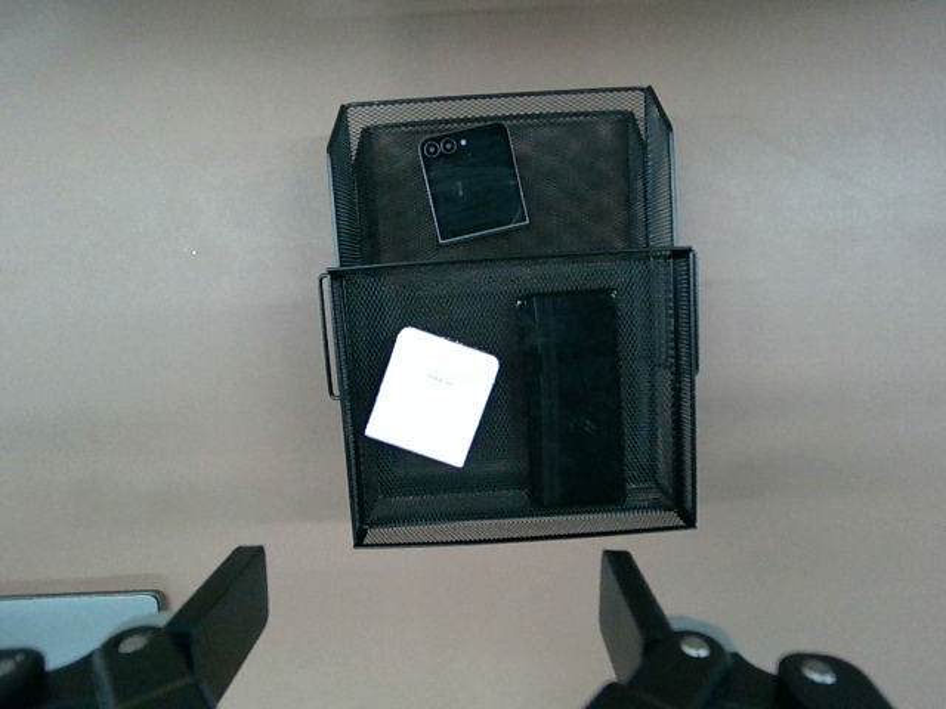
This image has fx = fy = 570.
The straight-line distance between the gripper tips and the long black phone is 26 cm.
